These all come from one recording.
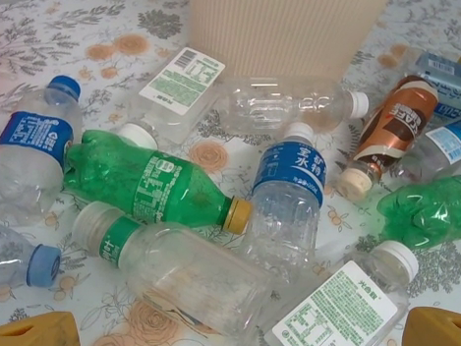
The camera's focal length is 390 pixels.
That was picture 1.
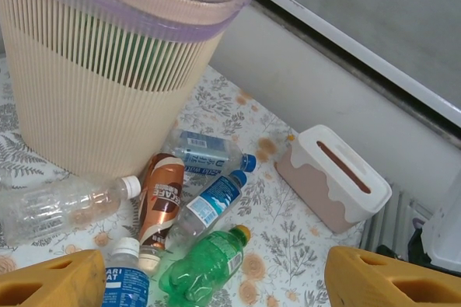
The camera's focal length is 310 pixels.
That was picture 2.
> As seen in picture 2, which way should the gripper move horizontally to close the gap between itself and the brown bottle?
left
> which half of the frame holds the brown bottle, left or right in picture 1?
right
